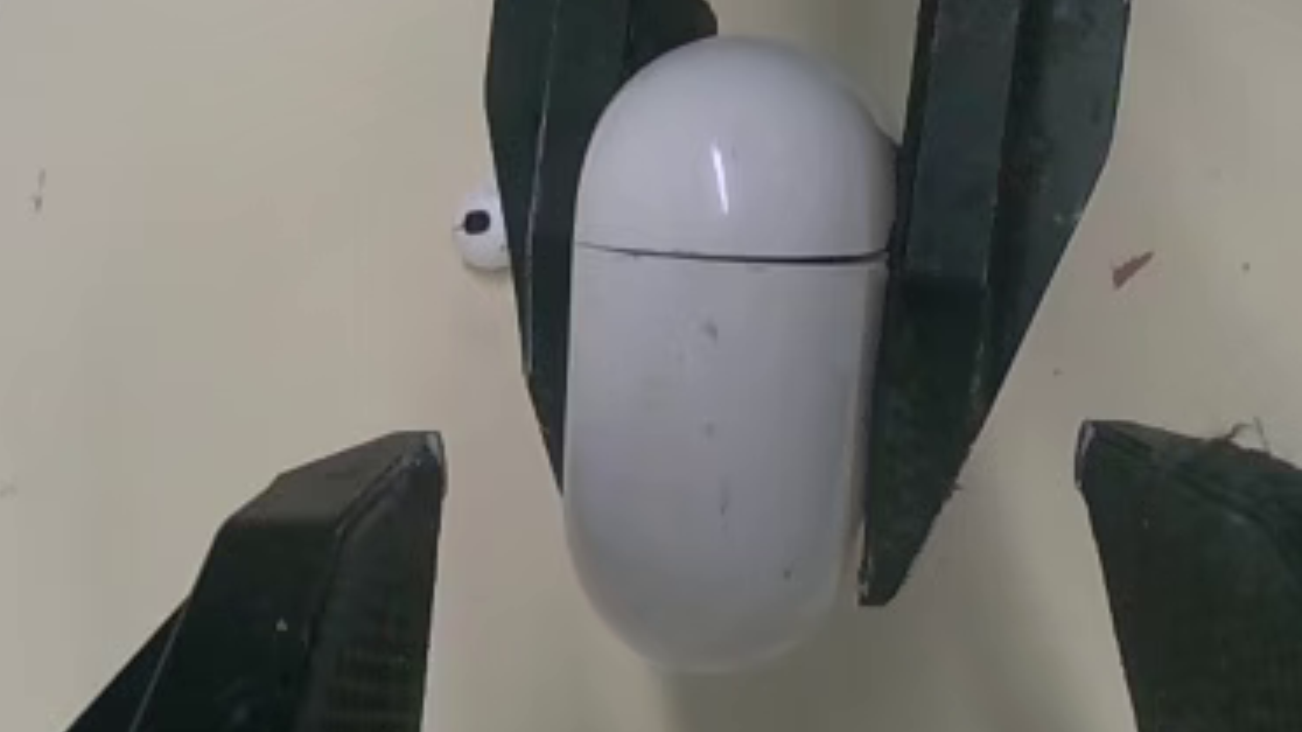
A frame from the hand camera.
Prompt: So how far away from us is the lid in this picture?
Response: Around 9.5 cm

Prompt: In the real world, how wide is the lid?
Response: Around 2.2 cm

